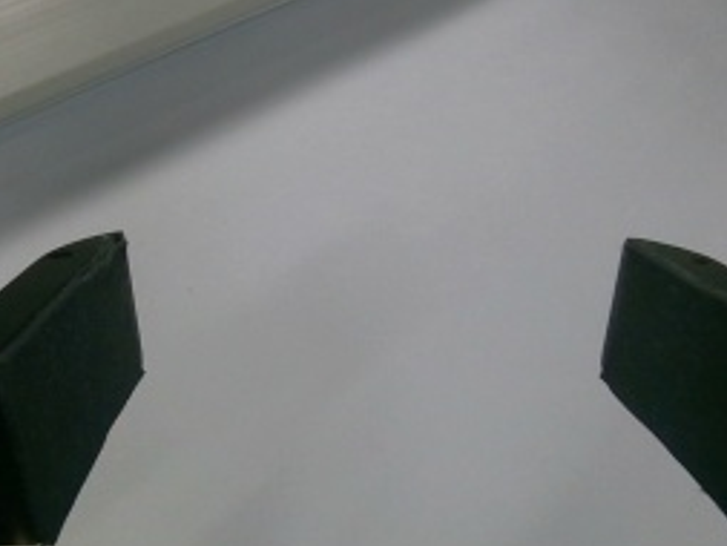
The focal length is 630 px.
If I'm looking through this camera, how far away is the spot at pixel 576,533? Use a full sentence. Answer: The camera is separated from the spot at pixel 576,533 by 19.9 centimetres.
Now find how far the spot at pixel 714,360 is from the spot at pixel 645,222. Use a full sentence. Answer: The distance from the spot at pixel 645,222 to the spot at pixel 714,360 is 19.7 centimetres.
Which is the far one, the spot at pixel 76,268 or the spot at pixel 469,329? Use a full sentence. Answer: Comparing the spot at pixel 469,329 and the spot at pixel 76,268, the more distant object is the spot at pixel 469,329.
